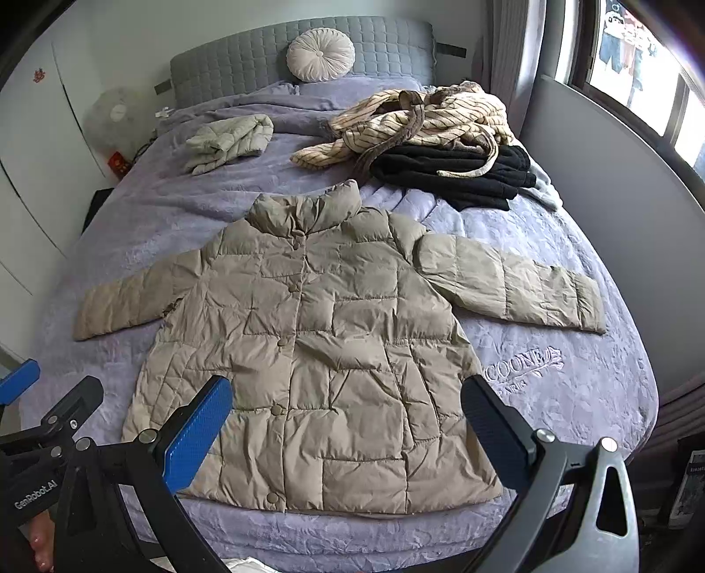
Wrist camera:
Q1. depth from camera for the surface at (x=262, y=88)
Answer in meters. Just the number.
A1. 1.222

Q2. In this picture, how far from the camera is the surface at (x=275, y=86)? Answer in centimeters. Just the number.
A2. 119.9

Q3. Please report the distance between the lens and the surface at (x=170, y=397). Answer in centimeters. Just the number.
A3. 35.2

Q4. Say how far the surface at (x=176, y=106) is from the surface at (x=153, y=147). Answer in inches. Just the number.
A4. 20.2

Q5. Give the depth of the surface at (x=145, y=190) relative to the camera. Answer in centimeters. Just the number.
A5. 84.0

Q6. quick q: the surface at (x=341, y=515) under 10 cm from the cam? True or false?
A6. False.

